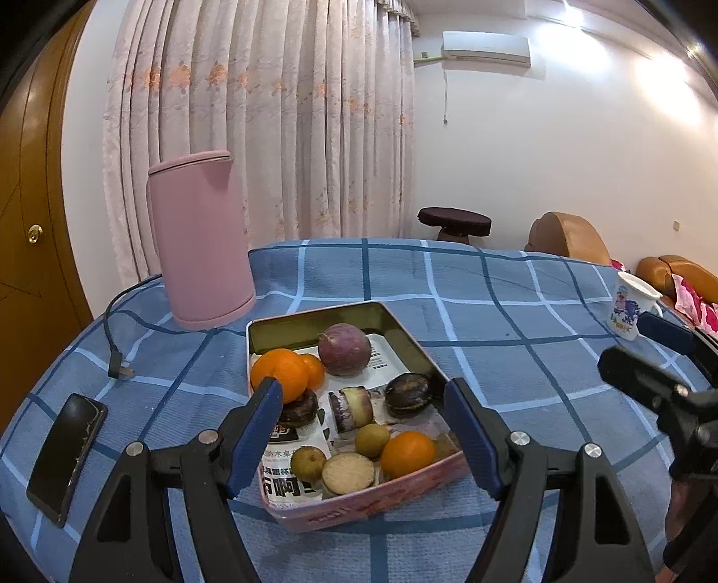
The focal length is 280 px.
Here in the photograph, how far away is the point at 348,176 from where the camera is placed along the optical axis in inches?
63.69

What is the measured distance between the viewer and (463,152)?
2.156m

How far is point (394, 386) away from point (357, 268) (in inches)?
9.99

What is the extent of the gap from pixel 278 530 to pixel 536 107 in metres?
2.926

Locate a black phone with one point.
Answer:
(67, 451)

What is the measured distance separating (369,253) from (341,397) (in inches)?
11.64

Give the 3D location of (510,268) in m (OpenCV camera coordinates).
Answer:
(0.271, -0.075, 0.449)

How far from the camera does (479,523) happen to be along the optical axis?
0.443ft

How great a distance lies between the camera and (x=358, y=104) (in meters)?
1.431

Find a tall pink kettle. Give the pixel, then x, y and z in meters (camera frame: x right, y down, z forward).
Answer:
(200, 242), at (-0.197, -0.081, 0.290)

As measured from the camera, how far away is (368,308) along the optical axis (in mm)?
305

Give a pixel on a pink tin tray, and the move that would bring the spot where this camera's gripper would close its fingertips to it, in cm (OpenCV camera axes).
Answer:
(406,340), offset (4.3, -0.5, 13.1)

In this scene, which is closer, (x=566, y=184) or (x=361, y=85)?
(x=361, y=85)

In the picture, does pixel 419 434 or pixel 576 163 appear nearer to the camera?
pixel 419 434

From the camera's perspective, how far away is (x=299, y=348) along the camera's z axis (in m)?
0.300

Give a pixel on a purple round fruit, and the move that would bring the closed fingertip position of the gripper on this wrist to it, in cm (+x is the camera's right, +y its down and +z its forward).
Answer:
(343, 349), offset (-1.6, 0.1, 11.3)

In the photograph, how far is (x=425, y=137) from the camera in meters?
2.228

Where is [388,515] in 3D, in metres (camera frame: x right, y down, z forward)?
(0.018, 0.140, 0.148)

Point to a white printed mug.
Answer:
(631, 305)

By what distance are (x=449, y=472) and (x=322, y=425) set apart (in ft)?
0.364

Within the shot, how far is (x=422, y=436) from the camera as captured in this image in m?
0.167

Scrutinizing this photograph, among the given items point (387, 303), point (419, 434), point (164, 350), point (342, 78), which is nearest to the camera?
point (419, 434)
